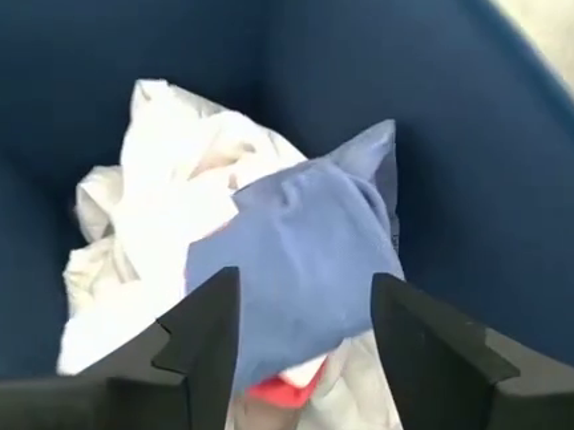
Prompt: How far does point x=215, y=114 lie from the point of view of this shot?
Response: 32.7 cm

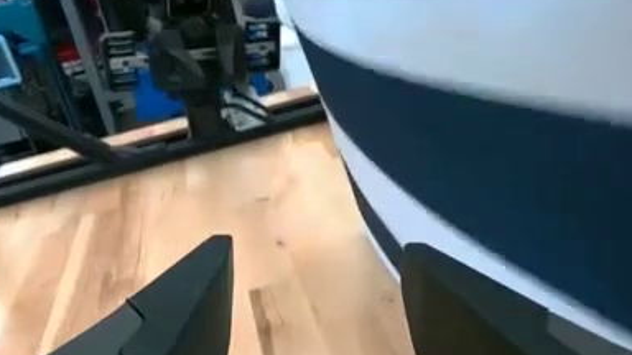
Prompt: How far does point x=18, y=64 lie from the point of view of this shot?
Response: 234.7 cm

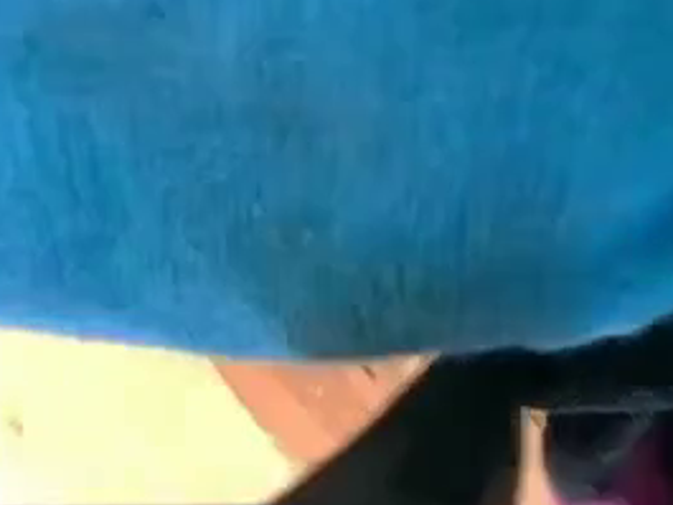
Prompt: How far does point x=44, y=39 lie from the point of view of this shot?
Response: 7.2 cm

